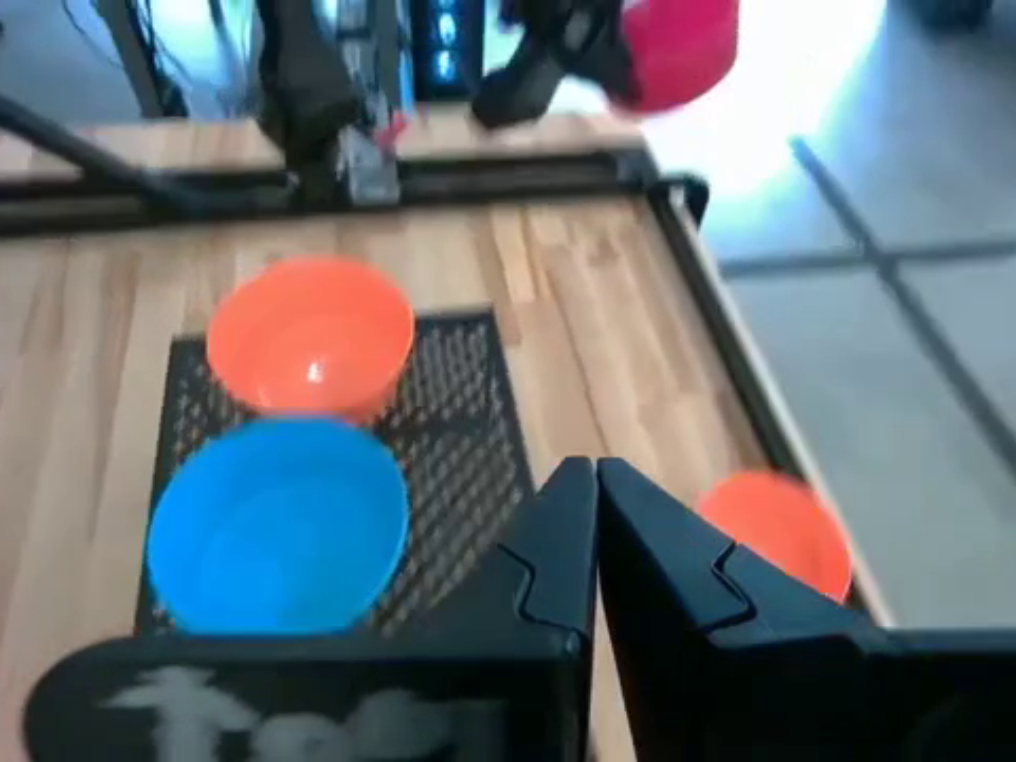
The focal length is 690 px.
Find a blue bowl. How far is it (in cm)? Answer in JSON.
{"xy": [278, 532], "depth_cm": 36.7}
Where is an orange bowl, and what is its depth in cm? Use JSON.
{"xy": [310, 337], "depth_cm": 44.8}
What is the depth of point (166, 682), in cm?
3.4
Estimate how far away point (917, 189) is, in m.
2.345
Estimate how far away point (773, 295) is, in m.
1.950
